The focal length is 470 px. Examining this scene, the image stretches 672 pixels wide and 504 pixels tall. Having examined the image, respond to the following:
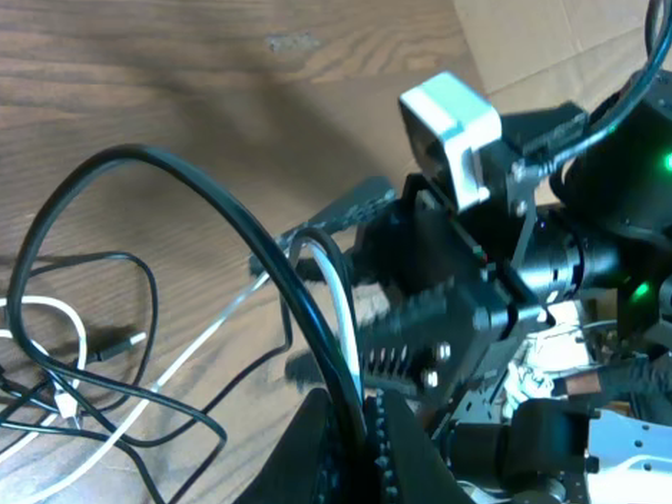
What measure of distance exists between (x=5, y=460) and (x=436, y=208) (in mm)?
252

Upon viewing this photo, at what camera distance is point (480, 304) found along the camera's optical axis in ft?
0.585

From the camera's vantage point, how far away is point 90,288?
290mm

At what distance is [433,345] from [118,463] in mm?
214

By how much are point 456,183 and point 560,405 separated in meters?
0.335

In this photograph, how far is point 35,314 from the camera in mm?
266

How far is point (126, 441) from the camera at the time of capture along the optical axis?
286 mm

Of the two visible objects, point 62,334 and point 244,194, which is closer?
point 62,334

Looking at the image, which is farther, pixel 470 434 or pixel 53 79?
pixel 470 434

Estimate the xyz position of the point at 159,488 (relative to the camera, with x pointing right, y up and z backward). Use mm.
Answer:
(-109, -148, -293)

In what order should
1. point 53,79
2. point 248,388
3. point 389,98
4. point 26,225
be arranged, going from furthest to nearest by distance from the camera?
point 389,98 → point 248,388 → point 53,79 → point 26,225

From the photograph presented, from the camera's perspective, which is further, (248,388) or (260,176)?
(260,176)

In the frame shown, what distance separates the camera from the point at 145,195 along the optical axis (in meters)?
0.328

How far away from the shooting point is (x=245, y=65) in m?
0.426

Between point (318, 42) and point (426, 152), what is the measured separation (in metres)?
0.392

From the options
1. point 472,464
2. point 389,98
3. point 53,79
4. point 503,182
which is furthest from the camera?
point 389,98

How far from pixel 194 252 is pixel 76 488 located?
0.161m

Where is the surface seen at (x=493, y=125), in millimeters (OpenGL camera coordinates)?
(55, 44, -160)

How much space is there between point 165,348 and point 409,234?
19.0 cm

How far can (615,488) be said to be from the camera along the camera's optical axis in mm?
361

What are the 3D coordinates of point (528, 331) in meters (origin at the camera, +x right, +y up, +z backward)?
(0.080, -0.033, -0.189)

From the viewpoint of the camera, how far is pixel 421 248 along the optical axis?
212 millimetres

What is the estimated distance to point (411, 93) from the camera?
176 mm
